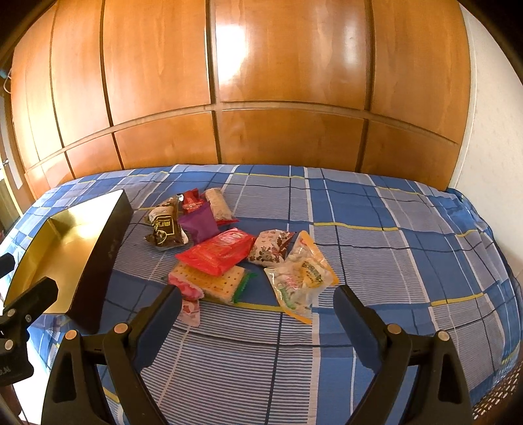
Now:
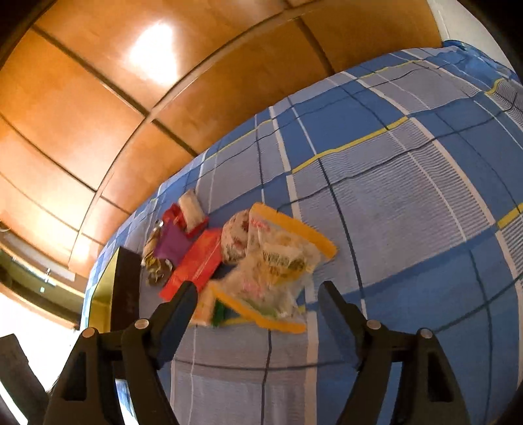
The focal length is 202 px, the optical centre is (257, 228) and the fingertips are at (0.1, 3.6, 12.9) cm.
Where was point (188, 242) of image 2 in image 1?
[216, 228]
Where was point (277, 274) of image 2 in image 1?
[310, 279]
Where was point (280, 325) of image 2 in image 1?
[296, 315]
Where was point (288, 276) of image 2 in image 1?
[312, 284]
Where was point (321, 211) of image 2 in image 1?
[330, 257]
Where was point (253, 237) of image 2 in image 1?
[295, 250]
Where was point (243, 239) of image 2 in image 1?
[277, 249]
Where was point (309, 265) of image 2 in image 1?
[324, 283]
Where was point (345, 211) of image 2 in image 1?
[345, 263]
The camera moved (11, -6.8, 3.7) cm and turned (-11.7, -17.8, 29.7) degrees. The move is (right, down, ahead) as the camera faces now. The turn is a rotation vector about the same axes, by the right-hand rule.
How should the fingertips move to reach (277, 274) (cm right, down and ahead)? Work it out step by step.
In image 1: (310, 279)
Lens distortion: small
Without the rotation = (310, 279) rotated by (11.7, 17.8, -29.7) degrees = (392, 188)
Shift in x = 392 - 277 = 115 px
Pixels from centre = 392 - 257 = 135 px
Depth = (focal length * move right - pixels from centre * move ahead) / shift = (202 * 11 - 135 * 3.7) / 115 = (2222 - 499.5) / 115 = 1722.5 / 115 = 15.0 cm
Right of the camera ~ 1.5 cm
Down from the camera ~ 3.6 cm
From the fingertips = (right, down, depth) - fingertips = (1.5, 3.6, 15.0) - (0.1, 3.6, 12.9) = (1.4, 0.0, 2.1) cm
If I closed now, would that point be between the fingertips? no
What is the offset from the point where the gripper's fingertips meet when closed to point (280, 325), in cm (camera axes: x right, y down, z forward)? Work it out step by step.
In image 1: (296, 315)
Lens distortion: too large to triangulate
Depth ~ 14.2 cm
Right of the camera ~ 1.8 cm
Down from the camera ~ 7.5 cm
From the fingertips = (right, down, depth) - fingertips = (1.8, 7.5, 14.2) - (0.1, 3.6, 12.9) = (1.7, 3.9, 1.3) cm
If I closed now, would that point be between the fingertips? no
